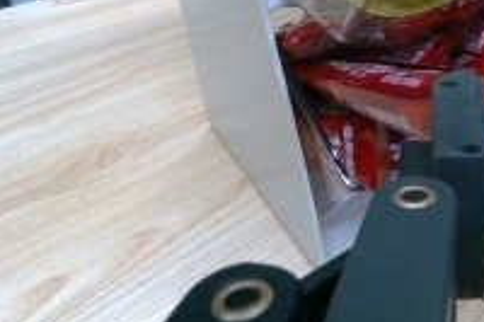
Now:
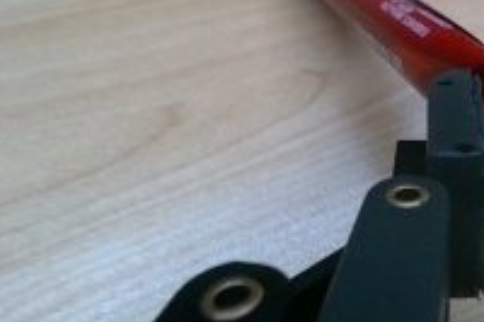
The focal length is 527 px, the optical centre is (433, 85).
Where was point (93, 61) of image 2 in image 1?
out of view
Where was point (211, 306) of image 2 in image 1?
on the gripper
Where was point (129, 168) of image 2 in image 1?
out of view
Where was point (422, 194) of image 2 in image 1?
on the gripper
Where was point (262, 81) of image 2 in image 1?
out of view
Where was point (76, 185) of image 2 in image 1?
out of view
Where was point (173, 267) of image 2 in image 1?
out of view
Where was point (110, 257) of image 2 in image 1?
out of view
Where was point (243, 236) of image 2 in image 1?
out of view
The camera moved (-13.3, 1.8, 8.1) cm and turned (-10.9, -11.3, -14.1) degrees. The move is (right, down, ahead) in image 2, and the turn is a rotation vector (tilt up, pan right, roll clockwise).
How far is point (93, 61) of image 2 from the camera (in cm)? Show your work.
Match in image 1: out of view, so can't triangulate
Estimated depth ≈ 15.4 cm
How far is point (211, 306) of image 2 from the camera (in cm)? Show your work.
Match in image 1: it moves with the camera, so can't triangulate
Estimated depth ≈ 5.5 cm
